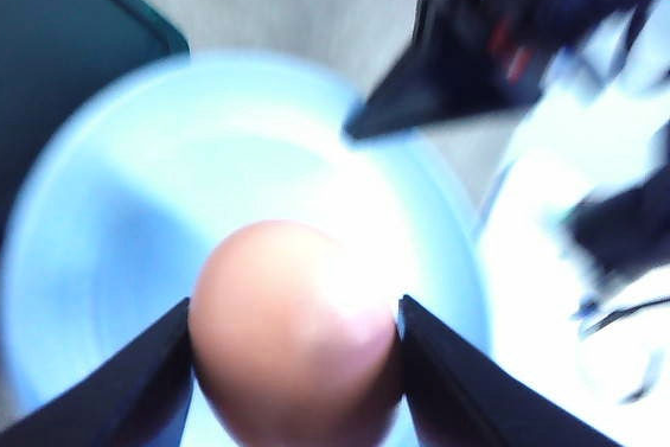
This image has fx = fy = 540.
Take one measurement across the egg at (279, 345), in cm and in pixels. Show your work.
Real span: about 4.0 cm
Opposite edges: (193, 356), (396, 332)
Span in pixels = sqrt((396 - 193)^2 + (356 - 332)^2) = 204 px
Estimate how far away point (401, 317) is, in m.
0.116
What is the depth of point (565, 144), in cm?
42.2
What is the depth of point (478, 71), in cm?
22.7
